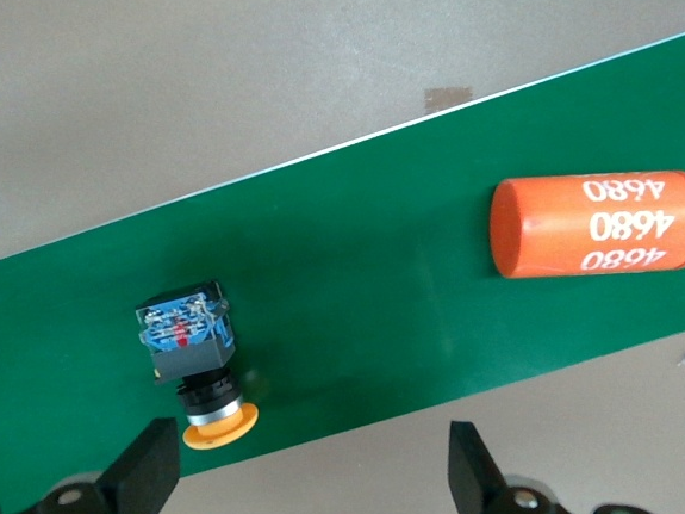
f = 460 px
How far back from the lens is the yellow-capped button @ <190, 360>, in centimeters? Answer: Roughly 21.8 centimeters from the viewpoint.
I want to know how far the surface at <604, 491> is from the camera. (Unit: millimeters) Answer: It's about 352 millimeters away.
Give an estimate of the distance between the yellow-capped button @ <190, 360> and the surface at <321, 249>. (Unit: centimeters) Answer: Roughly 8.2 centimeters in a straight line.
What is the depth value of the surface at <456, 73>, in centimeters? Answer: Close to 28.1 centimeters.
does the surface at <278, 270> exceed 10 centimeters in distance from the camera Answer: Yep.
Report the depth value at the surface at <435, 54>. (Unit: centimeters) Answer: About 27.8 centimeters.
